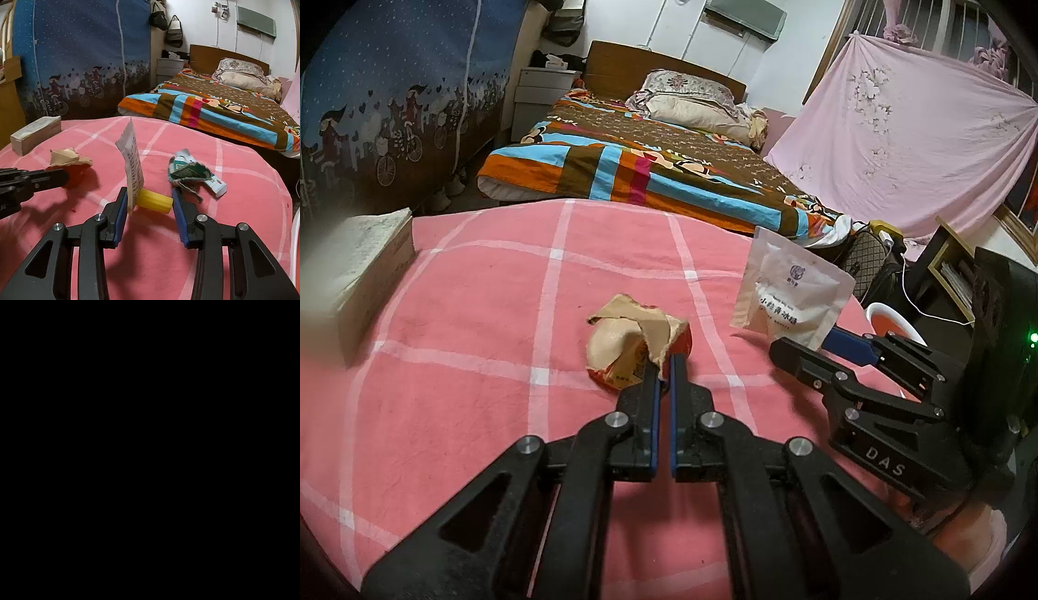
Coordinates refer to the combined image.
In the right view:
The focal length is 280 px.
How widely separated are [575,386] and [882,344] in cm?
18.5

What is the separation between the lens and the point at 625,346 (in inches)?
4.49

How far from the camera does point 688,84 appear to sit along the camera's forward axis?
1667mm

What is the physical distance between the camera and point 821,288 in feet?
0.427

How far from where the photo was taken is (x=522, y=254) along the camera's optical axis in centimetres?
18.2

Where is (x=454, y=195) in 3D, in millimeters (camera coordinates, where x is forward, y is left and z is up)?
(998, 987, 465)

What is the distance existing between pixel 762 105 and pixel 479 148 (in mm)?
2139

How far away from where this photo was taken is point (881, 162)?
3.188ft

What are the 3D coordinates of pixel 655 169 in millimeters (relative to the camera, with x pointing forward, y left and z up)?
(612, 22, 289)

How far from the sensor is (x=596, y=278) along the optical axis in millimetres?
190

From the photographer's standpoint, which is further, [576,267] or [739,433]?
[576,267]

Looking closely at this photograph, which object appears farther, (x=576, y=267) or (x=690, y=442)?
(x=576, y=267)

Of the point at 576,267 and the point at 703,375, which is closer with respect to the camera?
the point at 703,375

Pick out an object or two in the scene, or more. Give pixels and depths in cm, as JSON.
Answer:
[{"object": "round worktop", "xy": [485, 300], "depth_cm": 14.4}, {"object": "crumpled tan wrapper", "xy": [632, 342], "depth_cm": 11.4}]

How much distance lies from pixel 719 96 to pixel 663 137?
93.3 cm

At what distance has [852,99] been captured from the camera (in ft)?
3.503

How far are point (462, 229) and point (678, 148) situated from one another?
1152 millimetres

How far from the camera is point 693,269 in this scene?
0.230 meters
